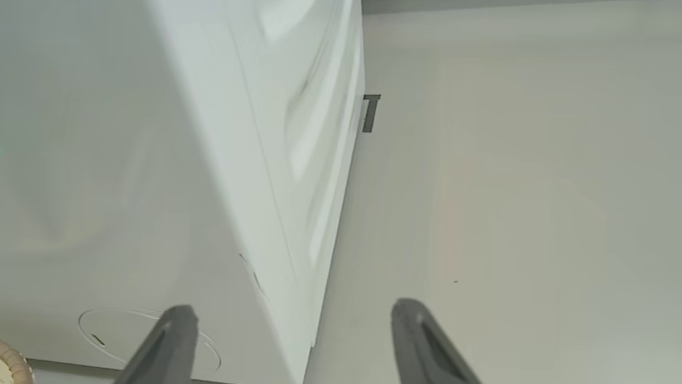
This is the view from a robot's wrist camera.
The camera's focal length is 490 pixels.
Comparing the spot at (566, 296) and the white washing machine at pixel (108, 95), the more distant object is the spot at (566, 296).
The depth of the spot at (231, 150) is 21.8 centimeters.
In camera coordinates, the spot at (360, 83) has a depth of 63.4 centimeters.
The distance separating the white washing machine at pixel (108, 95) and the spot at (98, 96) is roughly 0.5 centimeters.
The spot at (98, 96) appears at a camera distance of 18.4 centimeters.
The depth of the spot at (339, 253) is 50.7 centimeters.
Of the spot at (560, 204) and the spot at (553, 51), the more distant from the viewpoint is the spot at (553, 51).
